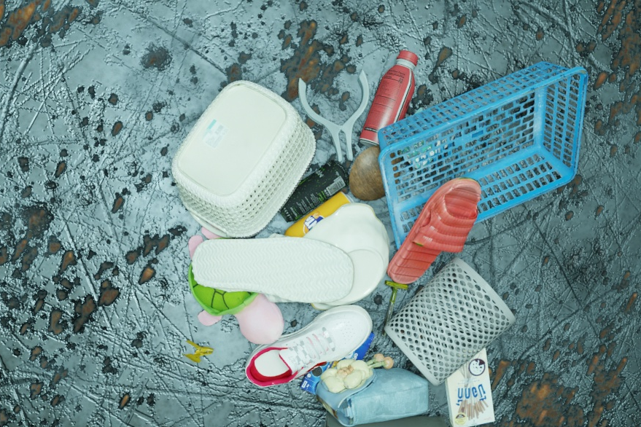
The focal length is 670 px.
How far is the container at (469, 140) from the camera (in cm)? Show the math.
Edge pixels: (384, 190), (583, 110)
Real span across the line of sight ≈ 36.8 cm
Apparent span = sqrt((583 - 384)^2 + (190 - 110)^2) = 214 px
Depth = focal length * real span / apparent span = 670 * 36.8 / 214 = 115.2 cm
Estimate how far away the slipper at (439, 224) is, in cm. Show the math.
Edge pixels: (471, 178), (407, 283)
Real span across the line of sight ≈ 21.3 cm
Apparent span = sqrt((471 - 407)^2 + (283 - 178)^2) = 123 px
Depth = focal length * real span / apparent span = 670 * 21.3 / 123 = 116.0 cm
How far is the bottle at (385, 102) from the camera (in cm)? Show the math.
Edge pixels: (410, 51), (375, 145)
Real span across the line of sight ≈ 17.8 cm
Apparent span = sqrt((410 - 375)^2 + (145 - 51)^2) = 100 px
Depth = focal length * real span / apparent span = 670 * 17.8 / 100 = 119.3 cm
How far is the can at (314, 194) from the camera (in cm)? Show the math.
Edge pixels: (280, 214), (344, 168)
Real span across the line of sight ≈ 13.9 cm
Apparent span = sqrt((344 - 280)^2 + (214 - 168)^2) = 79 px
Depth = focal length * real span / apparent span = 670 * 13.9 / 79 = 117.9 cm
